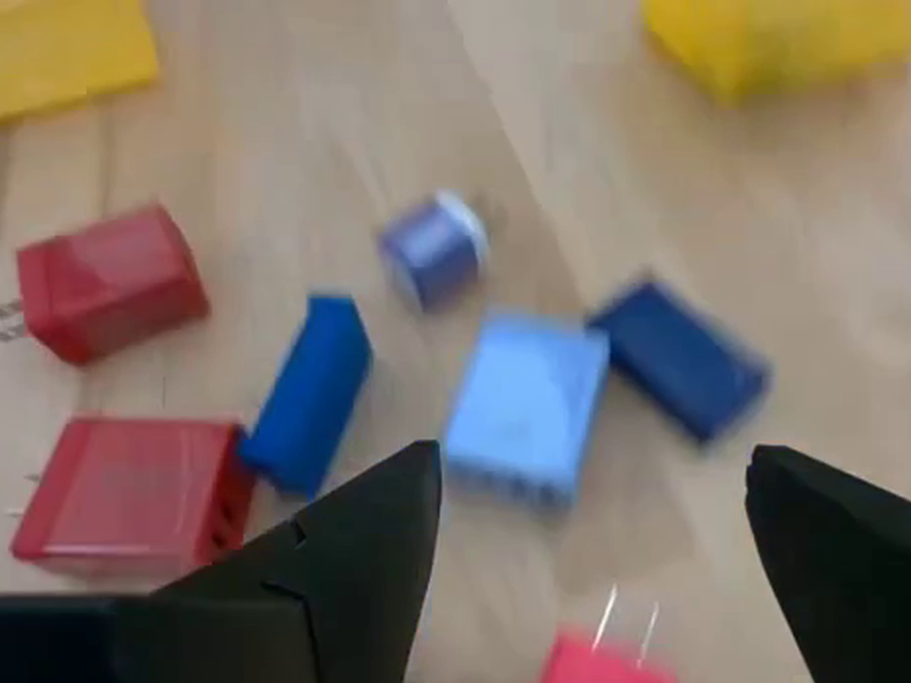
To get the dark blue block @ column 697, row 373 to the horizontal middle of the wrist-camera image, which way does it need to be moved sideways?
left
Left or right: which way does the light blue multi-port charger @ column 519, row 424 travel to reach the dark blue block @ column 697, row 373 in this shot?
right
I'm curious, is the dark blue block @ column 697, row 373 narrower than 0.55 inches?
No
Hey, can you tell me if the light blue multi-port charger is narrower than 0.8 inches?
No
